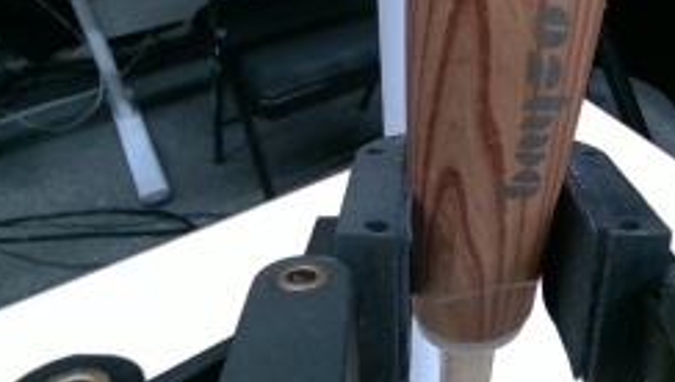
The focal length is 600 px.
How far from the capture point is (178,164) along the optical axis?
1623mm

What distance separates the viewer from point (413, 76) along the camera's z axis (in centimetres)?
8.3

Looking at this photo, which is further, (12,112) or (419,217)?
(12,112)

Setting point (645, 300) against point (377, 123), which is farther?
point (377, 123)

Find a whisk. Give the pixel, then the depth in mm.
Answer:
(502, 89), 75 mm

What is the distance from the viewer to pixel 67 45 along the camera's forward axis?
6.407ft

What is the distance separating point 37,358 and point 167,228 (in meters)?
1.000

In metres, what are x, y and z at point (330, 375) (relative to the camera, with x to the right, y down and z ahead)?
(0.000, 0.018, 0.060)

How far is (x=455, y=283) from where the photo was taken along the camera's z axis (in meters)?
0.094

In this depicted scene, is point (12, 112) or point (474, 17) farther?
point (12, 112)

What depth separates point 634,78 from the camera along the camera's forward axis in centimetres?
155.5

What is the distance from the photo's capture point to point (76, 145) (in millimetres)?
1719

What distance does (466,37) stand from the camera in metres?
0.074

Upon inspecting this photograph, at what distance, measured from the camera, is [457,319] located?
0.098 meters

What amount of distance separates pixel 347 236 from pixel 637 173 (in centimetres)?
54.3

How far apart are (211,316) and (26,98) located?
5.542 ft

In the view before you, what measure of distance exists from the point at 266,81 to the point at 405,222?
1.053m

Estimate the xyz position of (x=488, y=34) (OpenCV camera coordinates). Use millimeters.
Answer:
(19, -19, 72)
